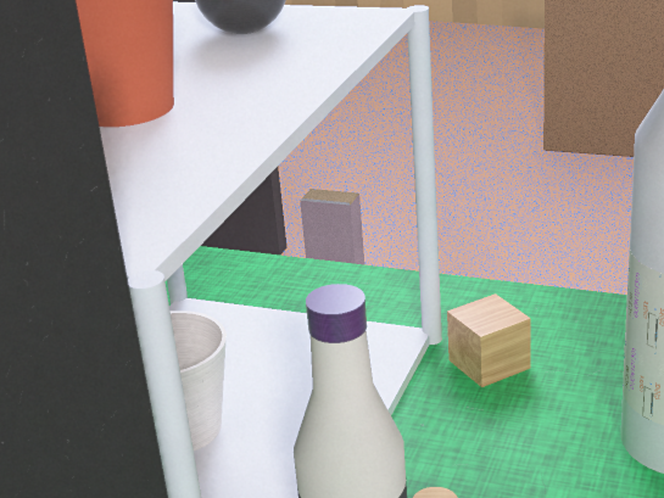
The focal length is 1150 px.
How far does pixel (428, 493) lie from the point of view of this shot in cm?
72.7 centimetres.
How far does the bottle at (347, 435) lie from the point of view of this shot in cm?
59.2 centimetres.
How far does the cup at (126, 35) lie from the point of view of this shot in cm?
64.0 centimetres.
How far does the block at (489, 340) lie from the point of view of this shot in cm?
88.3 centimetres.
